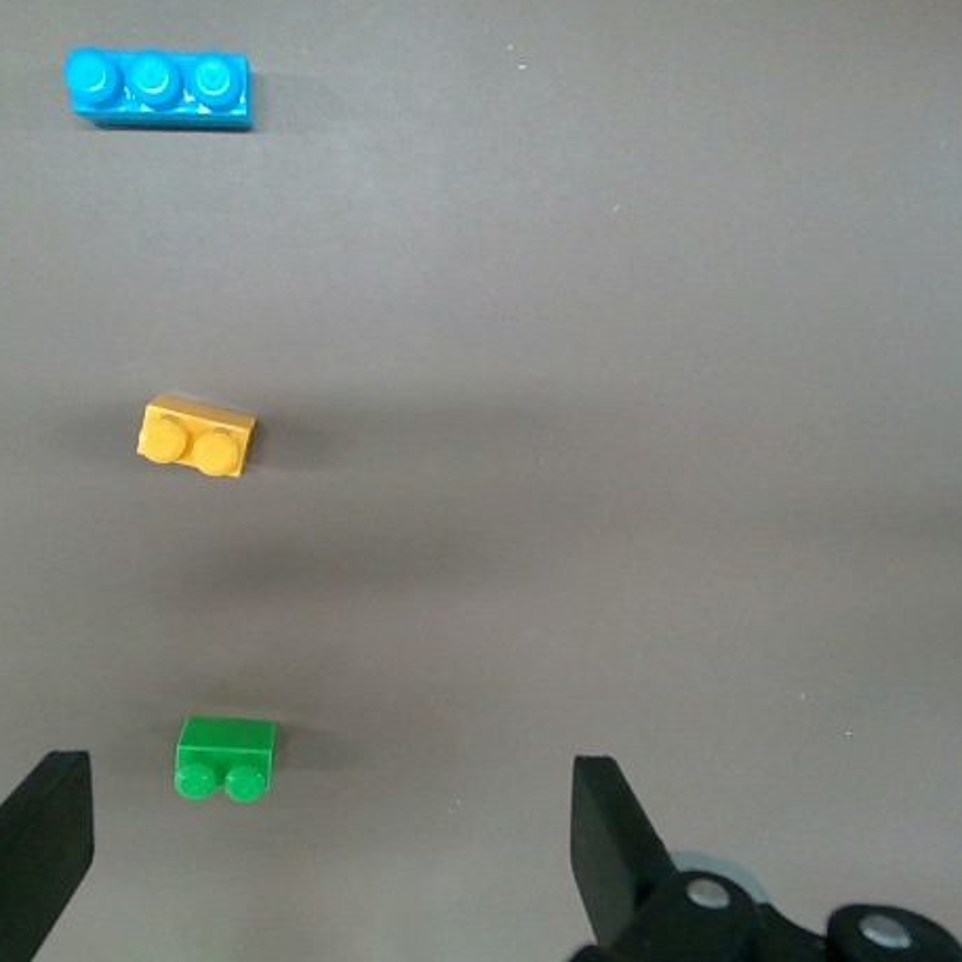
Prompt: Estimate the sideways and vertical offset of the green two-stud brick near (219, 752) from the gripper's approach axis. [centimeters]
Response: 10 cm left / 16 cm down.

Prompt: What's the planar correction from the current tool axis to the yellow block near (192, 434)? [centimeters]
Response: 11 cm left / 5 cm up.

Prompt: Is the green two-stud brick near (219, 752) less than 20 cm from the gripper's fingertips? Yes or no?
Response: No.

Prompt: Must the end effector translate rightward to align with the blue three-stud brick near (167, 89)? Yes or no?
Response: No.

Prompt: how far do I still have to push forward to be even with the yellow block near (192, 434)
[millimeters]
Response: Approximately 325 mm.

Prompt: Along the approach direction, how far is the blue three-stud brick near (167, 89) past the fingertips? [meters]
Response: Approximately 0.29 m.

